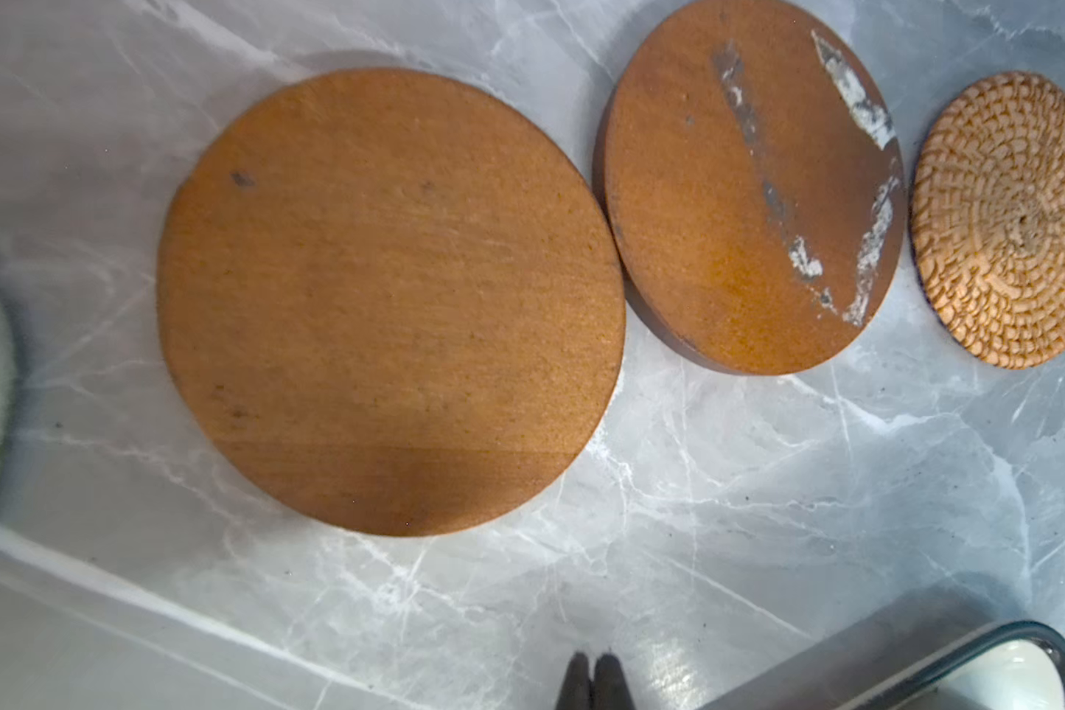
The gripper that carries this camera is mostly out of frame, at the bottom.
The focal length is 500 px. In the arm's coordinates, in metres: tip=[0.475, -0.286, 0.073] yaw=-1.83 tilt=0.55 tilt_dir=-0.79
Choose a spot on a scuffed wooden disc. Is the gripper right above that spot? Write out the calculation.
Scuffed wooden disc: pixel (751, 182)
Going straight down, the gripper lands at: (534, 586)
Gap right in the picture ~ 0.064 m
Gap up in the picture ~ 0.114 m
Picture right, in the arm's axes = (cos(yaw), sin(yaw)) = (cos(-1.83), sin(-1.83)) = (-0.256, -0.967)
Picture up, in the arm's axes = (-sin(yaw), cos(yaw)) = (0.967, -0.256)
Move = gap right * picture right + gap up * picture up = 0.064 * (-0.256, -0.967) + 0.114 * (0.967, -0.256) = (0.094, -0.091) m
Target = tip + move = (0.475, -0.286) + (0.094, -0.091) = (0.569, -0.377) m
Distance to move = sqrt(0.094**2 + (-0.091)**2) = 0.131 m
Lined up (within 0.02 m)? 0.131 >= 0.02, so no
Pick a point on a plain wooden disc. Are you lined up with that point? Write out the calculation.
Plain wooden disc: pixel (390, 300)
Going straight down, the gripper lands at: (534, 586)
Gap right in the picture ~ -0.038 m
Gap up in the picture ~ 0.075 m
Picture right, in the arm's axes = (cos(yaw), sin(yaw)) = (cos(-1.83), sin(-1.83)) = (-0.256, -0.967)
Picture up, in the arm's axes = (-sin(yaw), cos(yaw)) = (0.967, -0.256)
Move = gap right * picture right + gap up * picture up = -0.038 * (-0.256, -0.967) + 0.075 * (0.967, -0.256) = (0.082, 0.018) m
Target = tip + move = (0.475, -0.286) + (0.082, 0.018) = (0.557, -0.268) m
Distance to move = sqrt(0.082**2 + 0.018**2) = 0.084 m
Lined up (within 0.02 m)? 0.084 >= 0.02, so no
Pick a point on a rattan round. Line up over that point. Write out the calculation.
Rattan round: pixel (1011, 221)
Going straight down, the gripper lands at: (534, 586)
Gap right in the picture ~ 0.188 m
Gap up in the picture ~ 0.117 m
Picture right, in the arm's axes = (cos(yaw), sin(yaw)) = (cos(-1.83), sin(-1.83)) = (-0.256, -0.967)
Picture up, in the arm's axes = (-sin(yaw), cos(yaw)) = (0.967, -0.256)
Move = gap right * picture right + gap up * picture up = 0.188 * (-0.256, -0.967) + 0.117 * (0.967, -0.256) = (0.065, -0.212) m
Target = tip + move = (0.475, -0.286) + (0.065, -0.212) = (0.540, -0.498) m
Distance to move = sqrt(0.065**2 + (-0.212)**2) = 0.222 m
Lined up already (within 0.02 m)? 0.222 >= 0.02, so no
